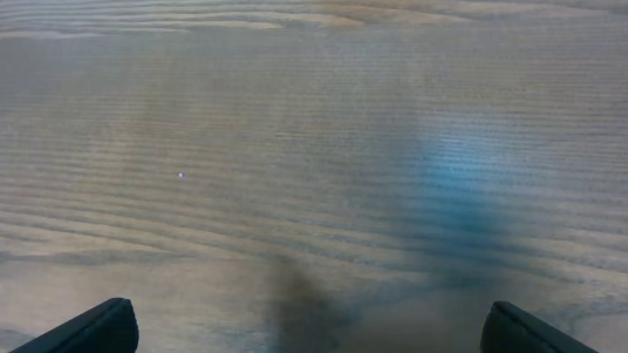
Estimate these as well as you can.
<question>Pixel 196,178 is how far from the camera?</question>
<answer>That's 22.9 cm.</answer>
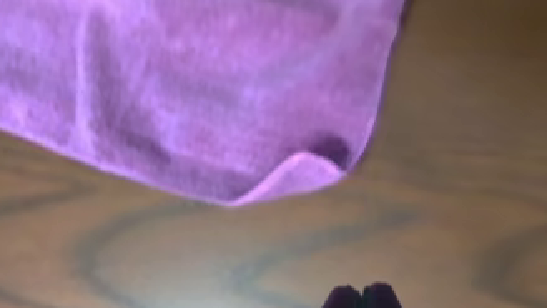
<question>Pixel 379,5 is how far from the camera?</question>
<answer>That's 31.0 cm.</answer>
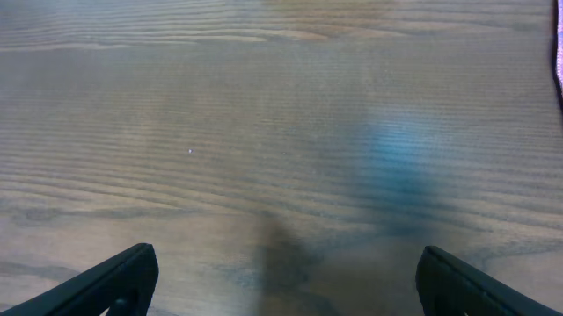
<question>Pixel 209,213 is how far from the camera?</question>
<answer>That's 20.3 cm.</answer>
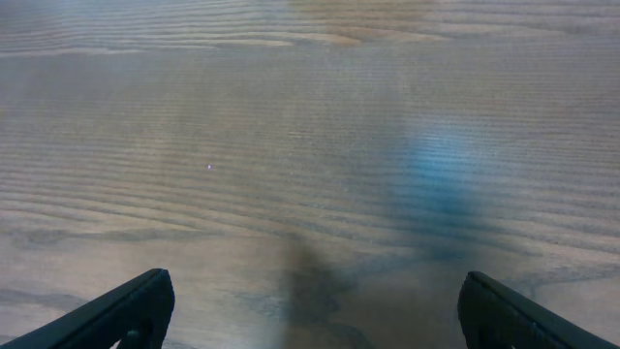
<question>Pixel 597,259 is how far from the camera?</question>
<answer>That's 16.4 cm.</answer>
